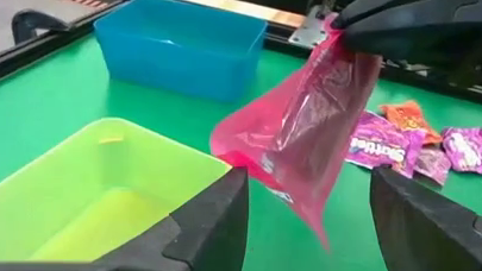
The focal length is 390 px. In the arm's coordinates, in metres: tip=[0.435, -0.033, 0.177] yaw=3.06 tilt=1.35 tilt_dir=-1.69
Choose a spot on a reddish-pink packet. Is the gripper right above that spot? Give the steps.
Reddish-pink packet: pixel (296, 130)
Where the gripper would land: below the picture
Error right in the picture: about -0.004 m
Error up in the picture: about 0.021 m
Picture right, in the arm's axes = (cos(yaw), sin(yaw)) = (cos(3.06), sin(3.06)) = (-0.997, 0.082)
Picture up, in the arm's axes = (-sin(yaw), cos(yaw)) = (-0.082, -0.997)
Move = error right * picture right + error up * picture up = -0.004 * (-0.997, 0.082) + 0.021 * (-0.082, -0.997) = (0.002, -0.021) m
Target = tip + move = (0.435, -0.033) + (0.002, -0.021) = (0.437, -0.054) m
Distance to move = sqrt(0.002^2 + (-0.021)^2) = 0.021 m
Lined up (within 0.02 m)? 0.021 >= 0.02, so no
